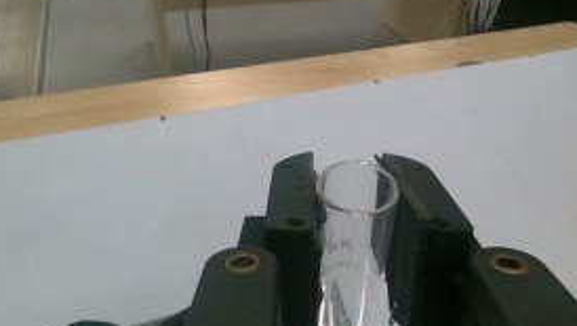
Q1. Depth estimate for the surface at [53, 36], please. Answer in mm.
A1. 2135

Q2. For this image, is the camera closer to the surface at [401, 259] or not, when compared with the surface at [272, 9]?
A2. yes

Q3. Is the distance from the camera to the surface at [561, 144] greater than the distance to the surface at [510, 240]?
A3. yes

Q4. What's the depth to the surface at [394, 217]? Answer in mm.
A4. 89

